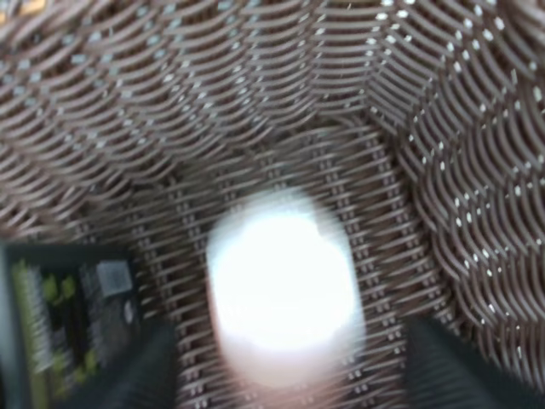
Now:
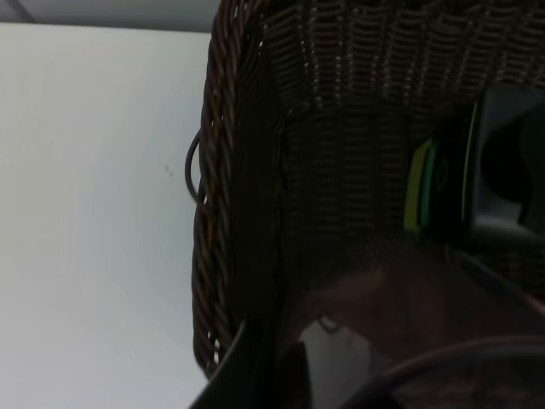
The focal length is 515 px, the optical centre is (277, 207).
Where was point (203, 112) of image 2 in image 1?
out of view
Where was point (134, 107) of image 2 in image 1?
out of view
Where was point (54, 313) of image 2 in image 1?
out of view
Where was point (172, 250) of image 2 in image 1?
out of view
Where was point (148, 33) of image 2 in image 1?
out of view
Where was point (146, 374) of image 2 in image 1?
out of view
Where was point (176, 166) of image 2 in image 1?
out of view
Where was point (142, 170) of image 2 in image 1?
out of view
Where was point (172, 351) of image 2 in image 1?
out of view
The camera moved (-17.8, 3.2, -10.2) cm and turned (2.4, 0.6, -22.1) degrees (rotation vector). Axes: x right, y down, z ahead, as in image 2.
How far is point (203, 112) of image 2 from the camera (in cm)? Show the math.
Match in image 1: out of view, so can't triangulate
Depth by eye ≈ 22.8 cm
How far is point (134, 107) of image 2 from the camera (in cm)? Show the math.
Match in image 1: out of view, so can't triangulate
Depth by eye ≈ 31.8 cm
